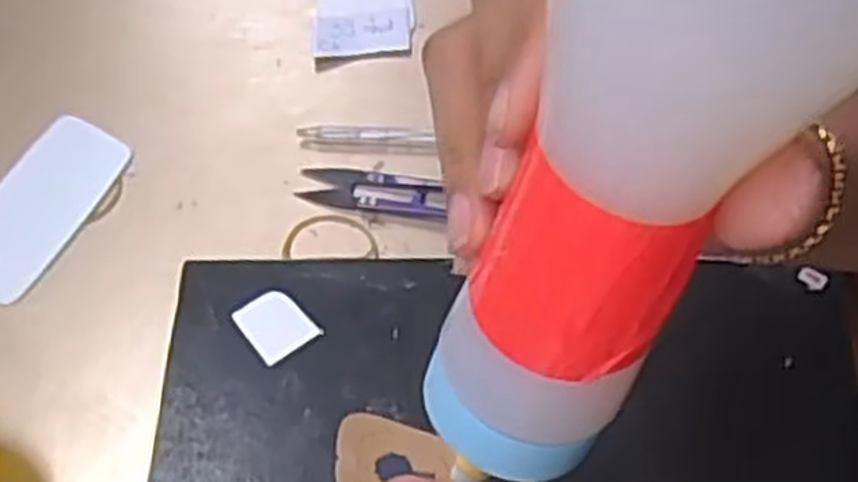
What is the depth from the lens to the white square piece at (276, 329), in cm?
45.7
